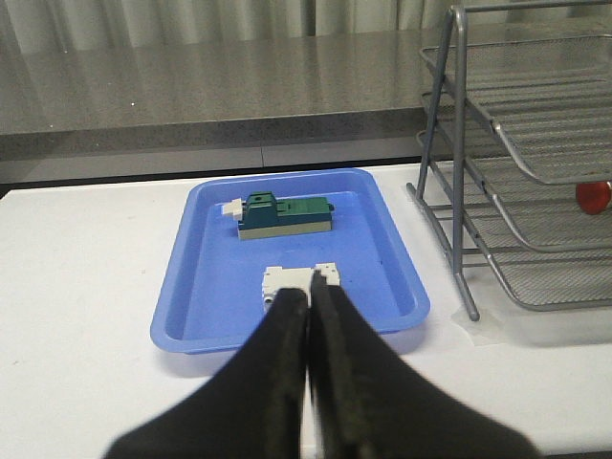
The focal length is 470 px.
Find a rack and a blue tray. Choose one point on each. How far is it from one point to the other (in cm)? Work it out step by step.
Rack: at (519, 110), depth ≈ 50.2 cm
Blue tray: at (208, 310), depth ≈ 48.2 cm
Gap across the image ≈ 38.6 cm
Depth gap = 50.2 - 48.2 = 2.0 cm
Distance = √(gap across the image² + depth gap²) = √(38.6² + 2.0²) = 38.7 cm
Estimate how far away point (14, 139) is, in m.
0.70
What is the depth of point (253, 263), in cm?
54.4
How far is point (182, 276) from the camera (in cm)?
50.1
